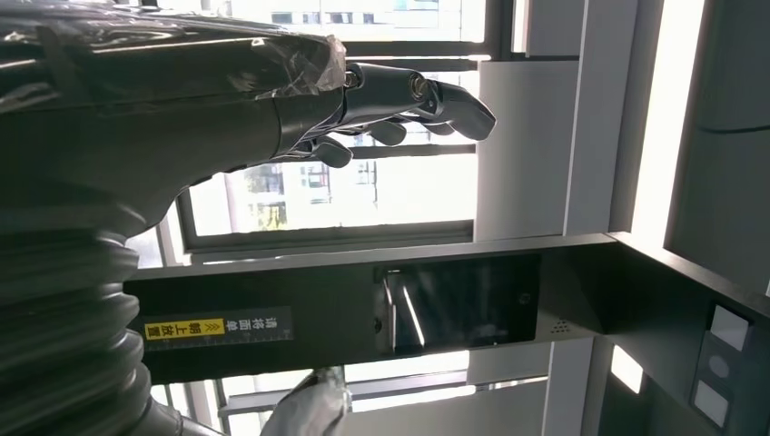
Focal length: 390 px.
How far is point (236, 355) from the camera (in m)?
0.52
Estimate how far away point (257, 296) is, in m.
0.50
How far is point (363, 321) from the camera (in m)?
0.52
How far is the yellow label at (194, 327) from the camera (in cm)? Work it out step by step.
Physical size: about 9.9 cm
Endpoints: (144, 331), (223, 326)
Size in the image = sqrt((223 - 144)^2 + (331 - 326)^2) = 79 px
Depth = focal length * physical size / size in the image = 390 * 9.9 / 79 = 48.9 cm
